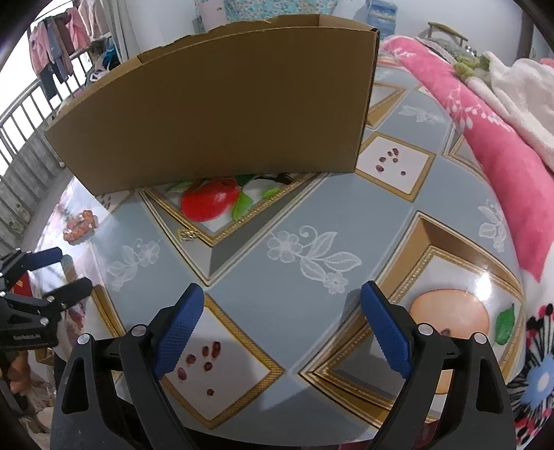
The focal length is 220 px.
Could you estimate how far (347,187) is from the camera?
0.507 ft

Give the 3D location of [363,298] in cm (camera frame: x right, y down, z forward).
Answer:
(4.6, 3.9, 10.4)

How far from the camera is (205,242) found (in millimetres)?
143

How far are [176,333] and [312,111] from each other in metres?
0.136

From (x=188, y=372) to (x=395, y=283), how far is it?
0.442 ft

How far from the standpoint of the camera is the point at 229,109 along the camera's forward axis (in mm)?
115

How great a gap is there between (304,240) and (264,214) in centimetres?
3.5

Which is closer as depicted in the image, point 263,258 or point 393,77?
point 263,258

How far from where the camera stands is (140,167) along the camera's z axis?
159 mm

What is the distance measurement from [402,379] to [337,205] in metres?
0.122

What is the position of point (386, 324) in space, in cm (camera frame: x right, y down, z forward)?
(4.6, 4.2, 7.6)

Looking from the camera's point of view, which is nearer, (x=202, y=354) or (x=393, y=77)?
(x=202, y=354)

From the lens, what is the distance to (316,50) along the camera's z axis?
0.081 m

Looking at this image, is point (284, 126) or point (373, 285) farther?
point (284, 126)

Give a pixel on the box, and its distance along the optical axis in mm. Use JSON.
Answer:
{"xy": [221, 106], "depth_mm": 113}

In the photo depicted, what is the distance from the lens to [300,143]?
139 mm

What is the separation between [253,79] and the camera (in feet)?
0.321

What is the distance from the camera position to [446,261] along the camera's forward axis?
0.353 ft
